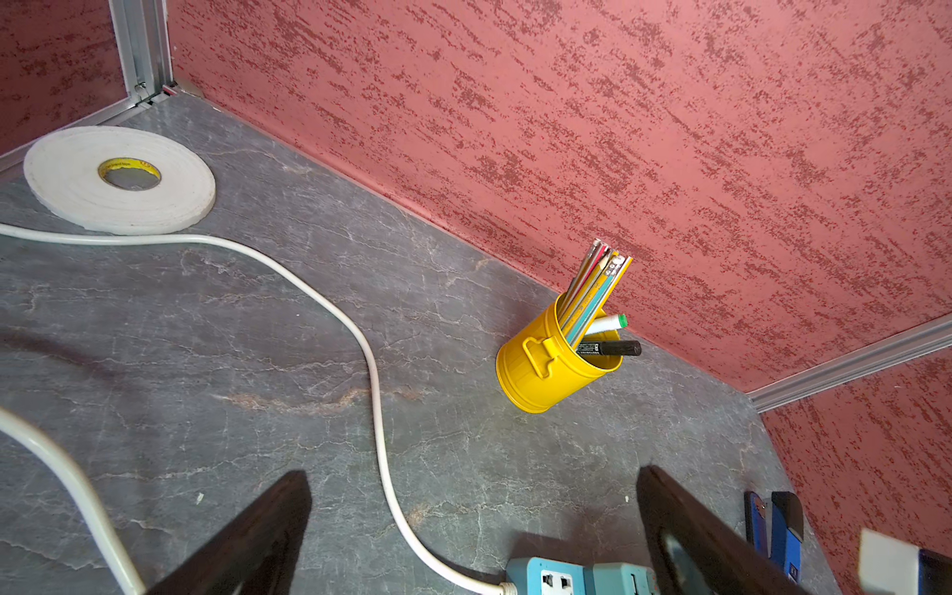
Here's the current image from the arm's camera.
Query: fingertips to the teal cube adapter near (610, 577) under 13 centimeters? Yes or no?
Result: no
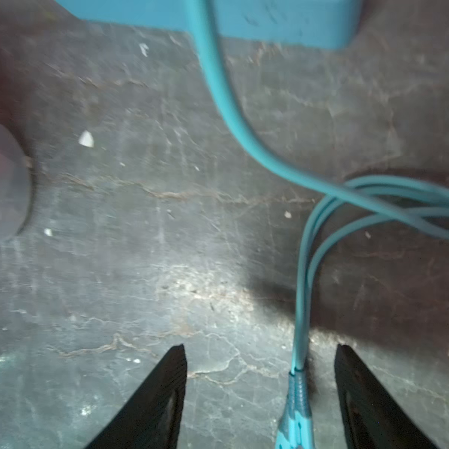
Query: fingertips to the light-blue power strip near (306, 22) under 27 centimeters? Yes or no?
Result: yes
